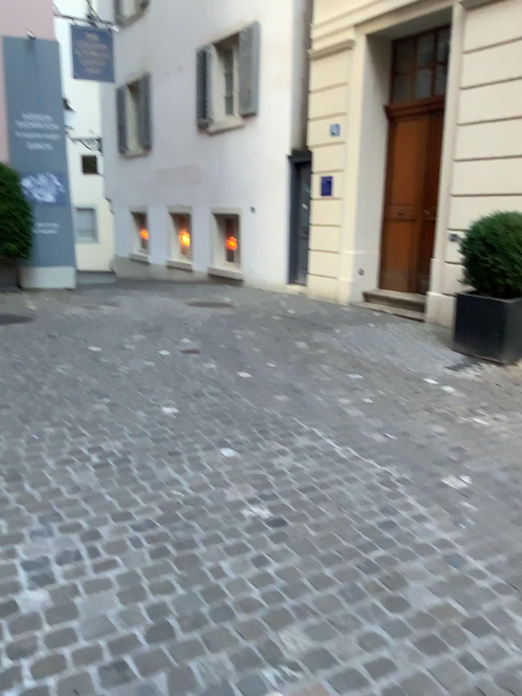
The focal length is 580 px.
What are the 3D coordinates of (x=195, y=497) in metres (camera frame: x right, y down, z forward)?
(-0.29, 0.71, 2.62)

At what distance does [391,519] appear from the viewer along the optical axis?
102 inches

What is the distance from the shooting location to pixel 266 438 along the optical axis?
11.1ft

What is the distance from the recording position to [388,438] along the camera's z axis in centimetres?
360

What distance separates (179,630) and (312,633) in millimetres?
419

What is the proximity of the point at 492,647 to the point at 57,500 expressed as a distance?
1784 millimetres

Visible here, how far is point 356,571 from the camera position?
218 cm

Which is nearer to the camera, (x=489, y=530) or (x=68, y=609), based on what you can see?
(x=68, y=609)

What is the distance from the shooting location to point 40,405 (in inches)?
141

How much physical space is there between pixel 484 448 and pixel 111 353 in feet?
9.68

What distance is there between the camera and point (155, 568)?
209cm

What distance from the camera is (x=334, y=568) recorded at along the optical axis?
85.9 inches

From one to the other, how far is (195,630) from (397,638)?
639mm

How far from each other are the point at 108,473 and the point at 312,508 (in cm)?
100

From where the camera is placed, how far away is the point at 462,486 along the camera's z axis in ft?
9.78

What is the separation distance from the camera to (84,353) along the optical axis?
15.5 ft

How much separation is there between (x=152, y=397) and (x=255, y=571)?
1.97 meters

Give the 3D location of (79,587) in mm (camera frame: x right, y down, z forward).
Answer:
(-612, 835, 1952)

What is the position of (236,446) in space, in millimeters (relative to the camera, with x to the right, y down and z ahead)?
(-131, 591, 3230)
